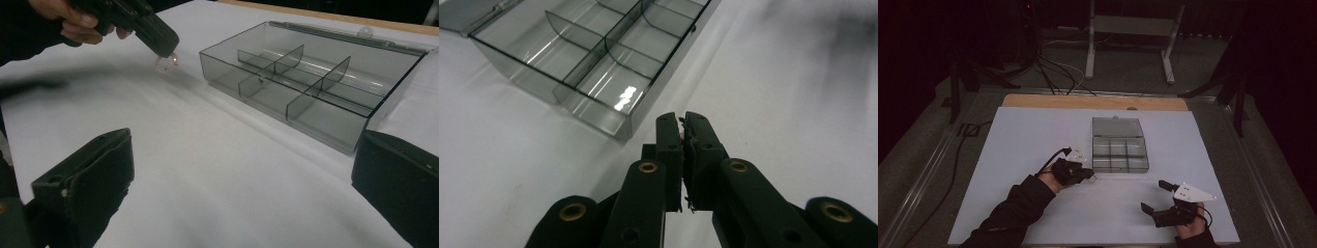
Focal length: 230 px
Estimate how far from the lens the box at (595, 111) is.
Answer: 14.3cm
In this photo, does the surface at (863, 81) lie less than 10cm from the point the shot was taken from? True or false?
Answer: false
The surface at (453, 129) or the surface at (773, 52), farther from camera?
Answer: the surface at (773, 52)
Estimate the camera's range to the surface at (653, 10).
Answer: 22.8cm
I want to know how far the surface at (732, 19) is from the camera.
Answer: 23.8cm
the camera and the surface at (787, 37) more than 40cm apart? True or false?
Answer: false
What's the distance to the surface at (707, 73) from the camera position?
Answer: 20.3cm
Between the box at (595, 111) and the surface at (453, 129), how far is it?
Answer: 11.1cm
